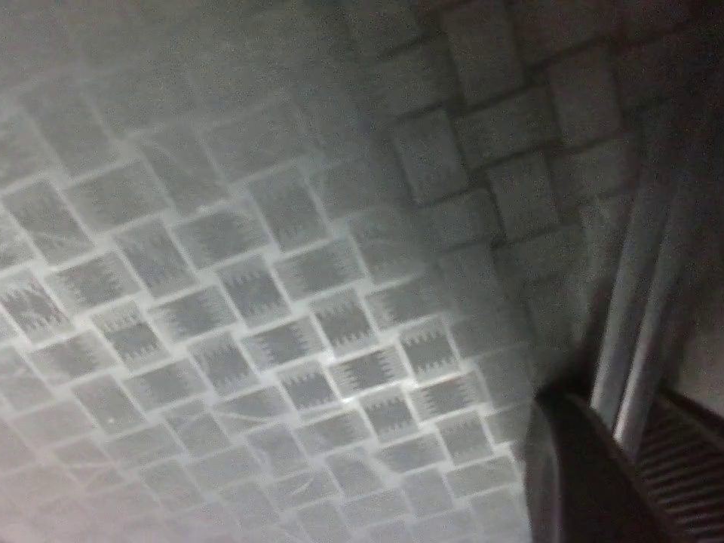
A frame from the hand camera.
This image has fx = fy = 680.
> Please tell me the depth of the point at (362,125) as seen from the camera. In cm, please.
Looks like 8.3 cm.
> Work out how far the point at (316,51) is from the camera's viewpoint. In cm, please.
The camera is 7.8 cm from the point at (316,51).
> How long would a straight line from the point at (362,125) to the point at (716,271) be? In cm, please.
Around 5.6 cm, point to point.
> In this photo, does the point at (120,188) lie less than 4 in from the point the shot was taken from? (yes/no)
Yes
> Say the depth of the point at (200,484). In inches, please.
Estimated at 4.9 in.
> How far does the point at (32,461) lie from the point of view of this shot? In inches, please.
Around 4.6 in.
